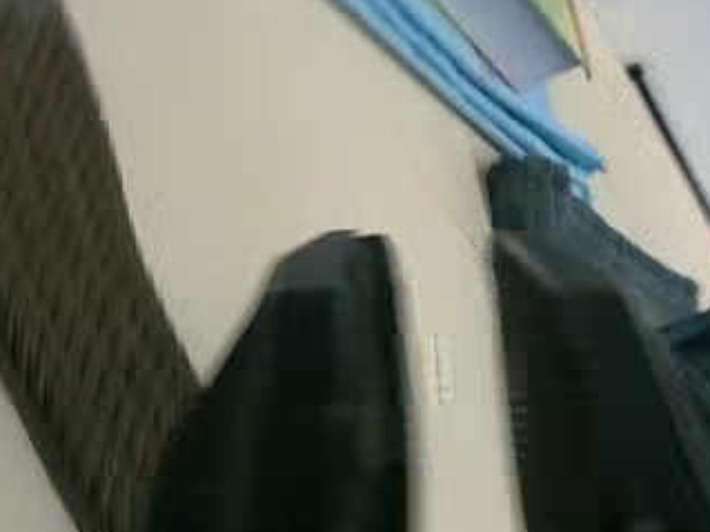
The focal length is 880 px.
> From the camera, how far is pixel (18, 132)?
The depth is 0.130 m.
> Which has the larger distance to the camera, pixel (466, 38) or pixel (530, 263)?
pixel (466, 38)
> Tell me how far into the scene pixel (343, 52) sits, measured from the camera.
The depth is 0.258 m.
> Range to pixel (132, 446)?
0.129 m.
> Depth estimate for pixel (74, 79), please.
0.142 m.
